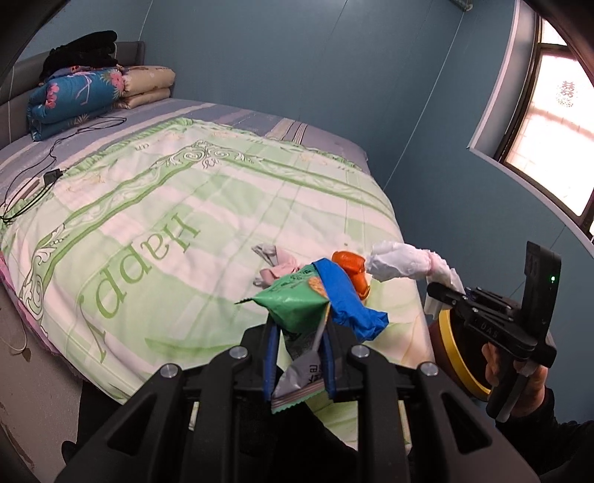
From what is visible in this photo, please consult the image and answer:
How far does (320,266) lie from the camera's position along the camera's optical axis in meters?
0.132

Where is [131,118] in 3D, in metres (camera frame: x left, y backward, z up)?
(0.937, -0.868, 0.758)

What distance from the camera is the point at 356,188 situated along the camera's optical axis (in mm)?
660

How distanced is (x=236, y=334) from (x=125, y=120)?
1.315 meters

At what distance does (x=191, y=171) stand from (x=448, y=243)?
0.988m

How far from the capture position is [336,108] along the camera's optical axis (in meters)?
1.459

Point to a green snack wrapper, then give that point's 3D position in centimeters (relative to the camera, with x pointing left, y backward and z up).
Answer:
[297,304], at (0.0, -9.9, -2.3)

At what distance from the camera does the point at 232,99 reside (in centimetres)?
150.0

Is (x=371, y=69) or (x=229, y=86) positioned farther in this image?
(x=229, y=86)

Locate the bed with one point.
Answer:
(167, 193)

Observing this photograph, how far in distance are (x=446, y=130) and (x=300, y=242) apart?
4.095ft

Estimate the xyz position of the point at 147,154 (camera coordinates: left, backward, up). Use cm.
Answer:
(43.5, -51.6, 28.7)

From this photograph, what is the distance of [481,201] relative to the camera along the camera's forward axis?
66.2 cm

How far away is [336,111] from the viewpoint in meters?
1.472

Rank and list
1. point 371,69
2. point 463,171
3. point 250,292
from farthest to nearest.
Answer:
point 371,69, point 463,171, point 250,292

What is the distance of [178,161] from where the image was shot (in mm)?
532

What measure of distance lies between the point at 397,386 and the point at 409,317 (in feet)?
1.063

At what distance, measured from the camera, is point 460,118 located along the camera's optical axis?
845 mm
